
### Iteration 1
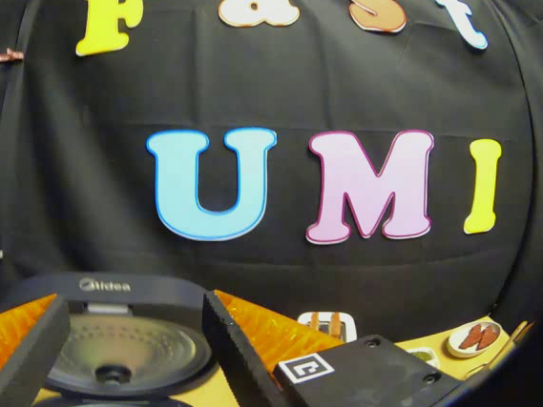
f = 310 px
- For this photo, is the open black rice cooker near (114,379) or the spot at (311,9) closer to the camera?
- Looks like the open black rice cooker near (114,379).
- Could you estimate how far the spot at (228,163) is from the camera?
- 737 mm, roughly.
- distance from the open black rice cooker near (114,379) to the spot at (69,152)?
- It comes to 719 mm.
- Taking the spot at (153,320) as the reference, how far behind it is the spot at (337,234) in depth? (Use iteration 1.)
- 540 mm, approximately.
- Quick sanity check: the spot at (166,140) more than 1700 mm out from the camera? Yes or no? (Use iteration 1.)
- no

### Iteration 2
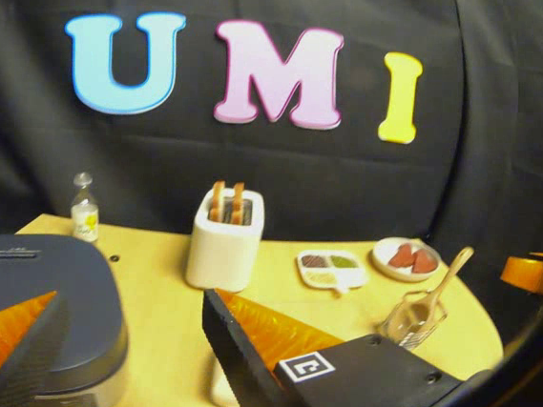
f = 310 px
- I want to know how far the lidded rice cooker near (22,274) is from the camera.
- Around 232 mm.
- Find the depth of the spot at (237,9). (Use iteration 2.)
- Roughly 644 mm.
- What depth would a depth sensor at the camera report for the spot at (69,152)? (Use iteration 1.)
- Approximately 693 mm.
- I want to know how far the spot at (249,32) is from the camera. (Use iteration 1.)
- I'd say 728 mm.
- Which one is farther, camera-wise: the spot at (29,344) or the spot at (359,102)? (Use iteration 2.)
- The spot at (359,102).
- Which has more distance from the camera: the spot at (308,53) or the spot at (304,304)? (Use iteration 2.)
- I think the spot at (308,53).
